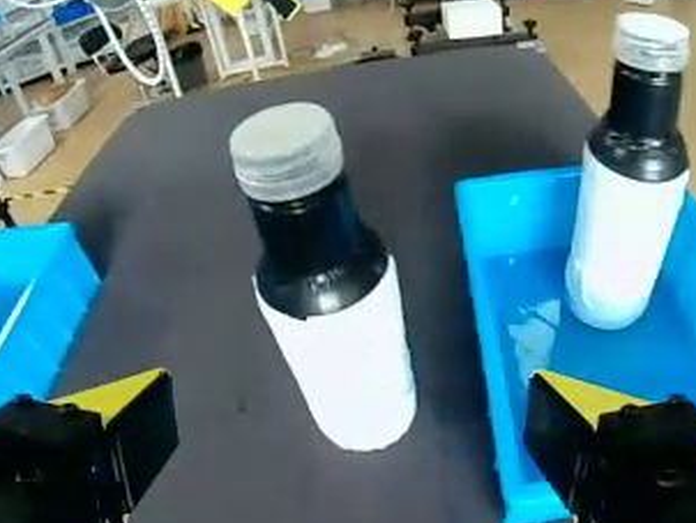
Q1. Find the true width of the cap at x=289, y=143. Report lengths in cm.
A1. 4.0 cm

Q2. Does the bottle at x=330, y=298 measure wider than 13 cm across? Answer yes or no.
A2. No

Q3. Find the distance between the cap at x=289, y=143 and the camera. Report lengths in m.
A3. 0.165 m

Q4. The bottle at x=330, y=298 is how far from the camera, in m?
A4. 0.192 m

